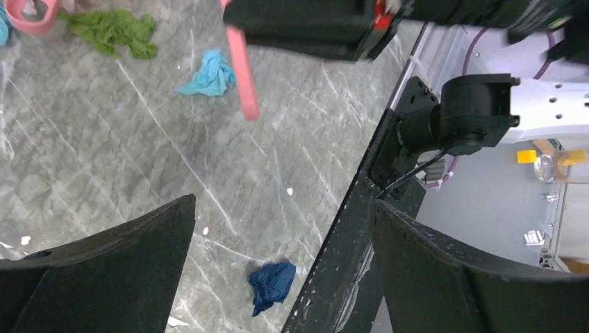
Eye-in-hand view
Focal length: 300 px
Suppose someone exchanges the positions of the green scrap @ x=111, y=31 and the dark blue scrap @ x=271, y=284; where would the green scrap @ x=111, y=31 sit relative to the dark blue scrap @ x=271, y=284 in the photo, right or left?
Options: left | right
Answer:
right
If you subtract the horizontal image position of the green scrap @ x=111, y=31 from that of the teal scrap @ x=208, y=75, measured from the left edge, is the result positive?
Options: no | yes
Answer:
yes
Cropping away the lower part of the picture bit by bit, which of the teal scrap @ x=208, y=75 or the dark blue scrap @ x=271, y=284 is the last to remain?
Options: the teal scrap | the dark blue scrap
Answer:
the teal scrap
